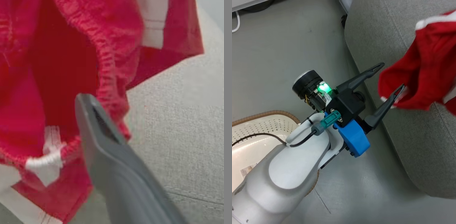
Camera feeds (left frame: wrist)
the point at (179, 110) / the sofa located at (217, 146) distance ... 53 mm
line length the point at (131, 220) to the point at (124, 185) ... 8 mm
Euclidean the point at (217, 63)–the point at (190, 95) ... 126 mm
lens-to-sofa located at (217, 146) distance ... 326 mm
